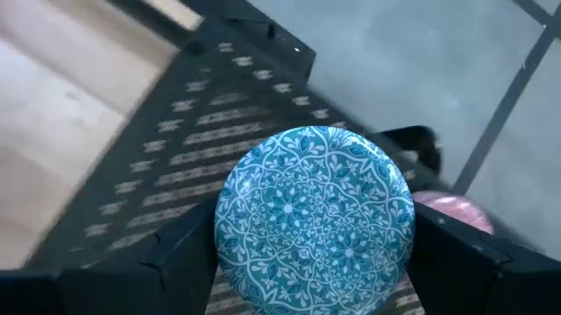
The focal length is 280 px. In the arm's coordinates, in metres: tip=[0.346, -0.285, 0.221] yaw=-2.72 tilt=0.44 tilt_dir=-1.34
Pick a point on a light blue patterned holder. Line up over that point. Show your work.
Light blue patterned holder: at (314, 220)
Going straight down, the gripper lands at: (312, 206)
Offset right in the picture ≈ -0.004 m
Offset up in the picture ≈ -0.002 m
Picture right, in the arm's axes = (cos(yaw), sin(yaw)) = (cos(-2.72), sin(-2.72)) = (-0.912, -0.409)
Picture up, in the arm's axes = (-sin(yaw), cos(yaw)) = (0.409, -0.912)
Move = offset right · picture right + offset up · picture up = -0.004 · (-0.912, -0.409) + (-0.002) · (0.409, -0.912) = (0.003, 0.003) m
Goal = tip + move = (0.346, -0.285) + (0.003, 0.003) = (0.349, -0.282) m
Distance to move = √(0.003² + 0.003²) = 0.004 m
Lined up before moving (within 0.02 m)? 0.004 < 0.02, so yes
